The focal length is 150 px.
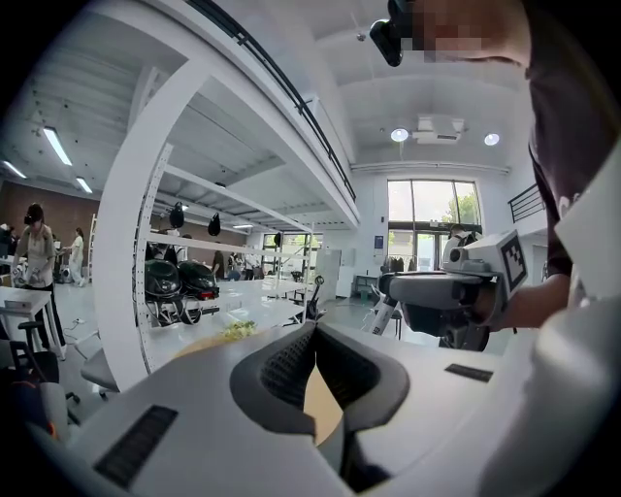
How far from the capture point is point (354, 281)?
4.565 meters

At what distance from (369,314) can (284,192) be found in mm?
3256

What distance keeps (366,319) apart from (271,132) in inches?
127.61

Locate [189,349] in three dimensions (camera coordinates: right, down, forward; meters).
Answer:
(-0.465, 0.381, 0.396)

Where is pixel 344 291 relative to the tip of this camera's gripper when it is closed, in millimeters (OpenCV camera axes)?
(1051, 1275, 4411)

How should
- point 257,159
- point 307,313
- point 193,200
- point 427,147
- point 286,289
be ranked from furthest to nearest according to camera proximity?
1. point 427,147
2. point 307,313
3. point 257,159
4. point 286,289
5. point 193,200

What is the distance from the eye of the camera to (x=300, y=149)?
1.590 metres

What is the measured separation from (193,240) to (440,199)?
626.7cm

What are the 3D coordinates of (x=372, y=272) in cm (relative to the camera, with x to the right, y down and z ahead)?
(193.4, 71.0, 447.3)

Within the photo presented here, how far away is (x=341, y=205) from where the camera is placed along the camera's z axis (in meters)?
3.061

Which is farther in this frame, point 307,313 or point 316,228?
point 316,228

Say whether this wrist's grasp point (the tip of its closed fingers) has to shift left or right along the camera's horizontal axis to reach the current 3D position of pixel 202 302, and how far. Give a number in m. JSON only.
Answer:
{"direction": "left", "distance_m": 0.760}

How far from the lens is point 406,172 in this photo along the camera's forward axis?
4182 mm

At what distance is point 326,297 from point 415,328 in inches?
185.24

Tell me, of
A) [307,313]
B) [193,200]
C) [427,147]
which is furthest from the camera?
[427,147]

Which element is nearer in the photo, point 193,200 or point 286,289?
point 193,200

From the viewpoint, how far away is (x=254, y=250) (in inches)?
50.30

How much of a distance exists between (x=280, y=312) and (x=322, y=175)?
7.078ft

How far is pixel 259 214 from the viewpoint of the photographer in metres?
1.556

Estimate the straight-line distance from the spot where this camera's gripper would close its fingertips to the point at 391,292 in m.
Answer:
0.096

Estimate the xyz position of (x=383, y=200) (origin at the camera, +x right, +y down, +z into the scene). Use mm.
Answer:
(2448, -1696, 4554)

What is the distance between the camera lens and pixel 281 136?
1.283 meters

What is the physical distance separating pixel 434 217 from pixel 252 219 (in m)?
5.340

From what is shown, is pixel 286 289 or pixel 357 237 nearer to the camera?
pixel 286 289

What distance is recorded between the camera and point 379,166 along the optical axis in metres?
4.342

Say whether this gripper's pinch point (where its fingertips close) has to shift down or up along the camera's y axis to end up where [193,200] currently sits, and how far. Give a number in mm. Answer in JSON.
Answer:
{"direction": "up", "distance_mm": 542}

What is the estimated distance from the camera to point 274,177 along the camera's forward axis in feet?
8.142
